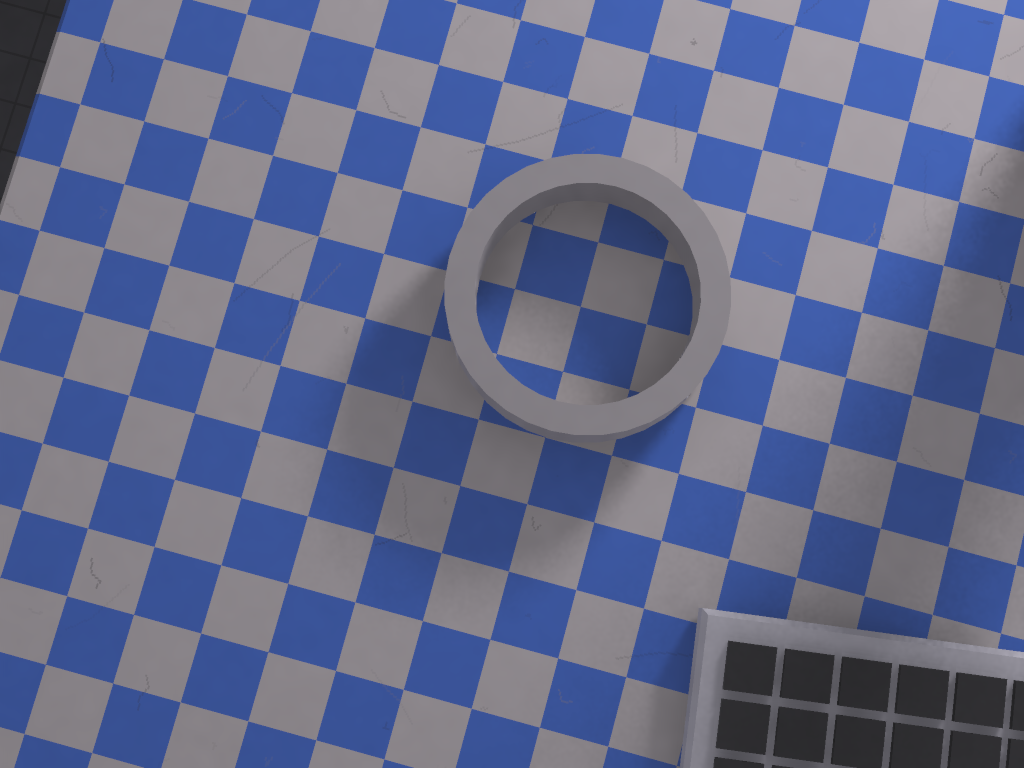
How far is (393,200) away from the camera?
1.848 feet

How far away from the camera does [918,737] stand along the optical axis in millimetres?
521

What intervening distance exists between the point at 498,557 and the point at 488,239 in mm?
109

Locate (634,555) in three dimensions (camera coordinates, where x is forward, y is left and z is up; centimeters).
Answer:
(54.6, -4.2, -5.9)

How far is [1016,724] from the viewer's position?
0.521 m

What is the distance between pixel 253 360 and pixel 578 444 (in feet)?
0.383

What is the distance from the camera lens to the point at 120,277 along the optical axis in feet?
1.835

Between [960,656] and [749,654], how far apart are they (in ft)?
0.231

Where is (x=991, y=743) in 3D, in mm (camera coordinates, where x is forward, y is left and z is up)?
(520, -157, -117)

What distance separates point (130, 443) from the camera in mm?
551

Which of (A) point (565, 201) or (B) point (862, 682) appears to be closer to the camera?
(B) point (862, 682)

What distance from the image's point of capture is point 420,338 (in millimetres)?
556

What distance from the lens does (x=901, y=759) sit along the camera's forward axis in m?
0.520

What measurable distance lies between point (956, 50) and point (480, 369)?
0.686 ft

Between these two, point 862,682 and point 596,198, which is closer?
point 862,682

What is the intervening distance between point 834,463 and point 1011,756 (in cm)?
11.2

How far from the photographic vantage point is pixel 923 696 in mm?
522

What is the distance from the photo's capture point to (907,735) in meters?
0.521

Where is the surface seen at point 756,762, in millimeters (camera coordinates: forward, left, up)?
(522, -80, -124)

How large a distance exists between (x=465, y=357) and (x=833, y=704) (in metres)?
0.167
